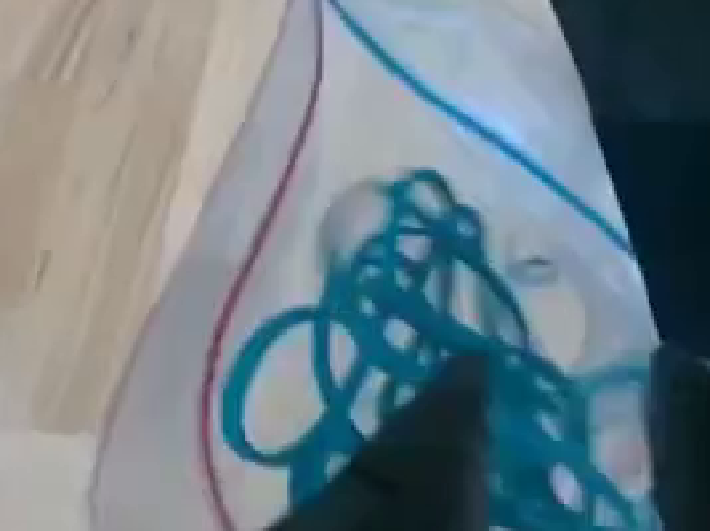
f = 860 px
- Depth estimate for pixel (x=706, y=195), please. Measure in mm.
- 114 millimeters
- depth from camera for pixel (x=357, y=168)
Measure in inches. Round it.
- 14 inches
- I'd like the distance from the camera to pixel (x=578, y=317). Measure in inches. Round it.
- 13 inches
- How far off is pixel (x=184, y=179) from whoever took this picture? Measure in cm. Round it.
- 35 centimeters
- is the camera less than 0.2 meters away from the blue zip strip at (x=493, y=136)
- No
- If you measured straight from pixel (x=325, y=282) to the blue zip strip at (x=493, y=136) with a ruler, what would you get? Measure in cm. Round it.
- 9 centimeters
